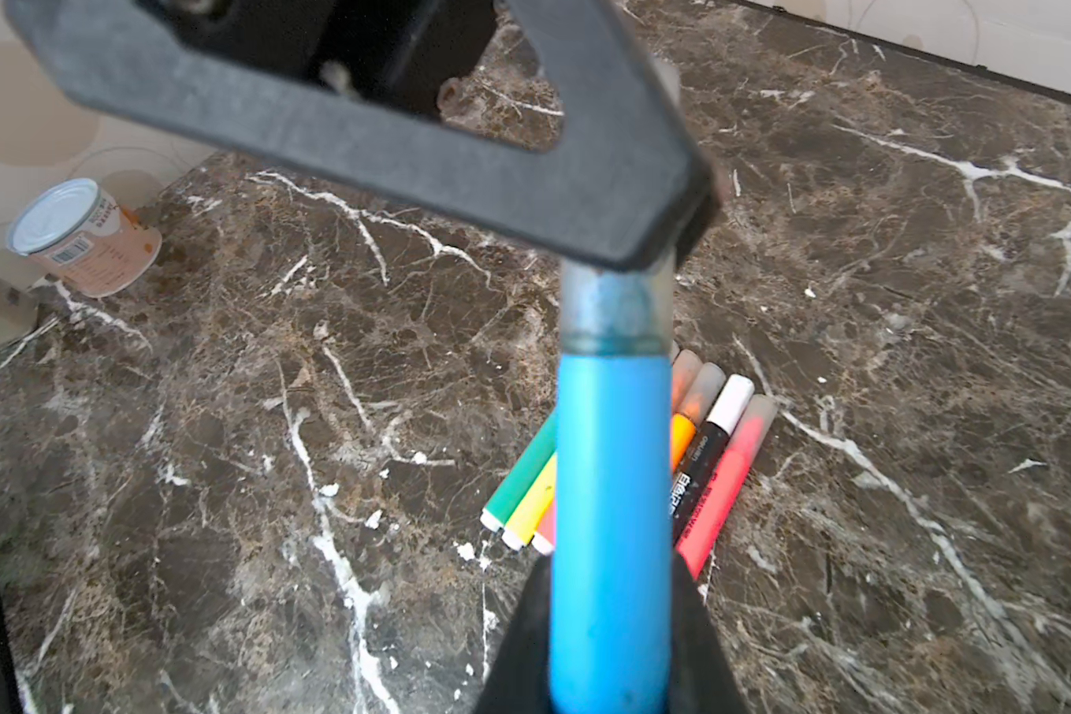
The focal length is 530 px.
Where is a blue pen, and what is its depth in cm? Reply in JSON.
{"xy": [610, 534], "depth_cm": 6.3}
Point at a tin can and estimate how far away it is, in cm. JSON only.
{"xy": [83, 238], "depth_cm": 42.7}
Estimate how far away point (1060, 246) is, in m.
0.330
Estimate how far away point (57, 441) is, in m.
0.388
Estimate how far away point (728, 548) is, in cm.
27.3
